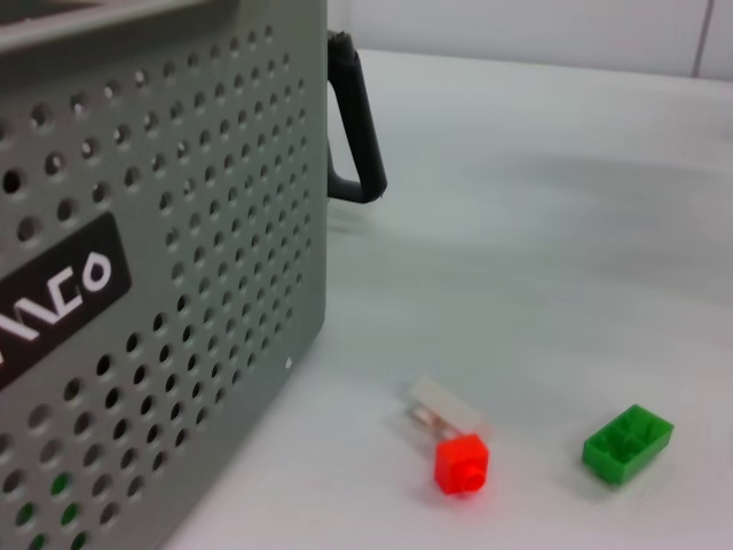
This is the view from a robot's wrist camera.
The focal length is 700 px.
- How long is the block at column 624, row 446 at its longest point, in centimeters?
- 3.2 cm
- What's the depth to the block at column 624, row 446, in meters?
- 0.243 m
